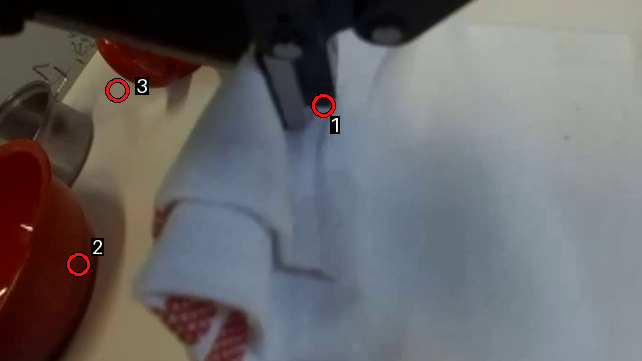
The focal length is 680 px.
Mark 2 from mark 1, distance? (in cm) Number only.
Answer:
27.0
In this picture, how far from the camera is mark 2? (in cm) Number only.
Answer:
39.1
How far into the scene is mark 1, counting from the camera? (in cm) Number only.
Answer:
16.2
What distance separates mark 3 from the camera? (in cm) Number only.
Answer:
51.3
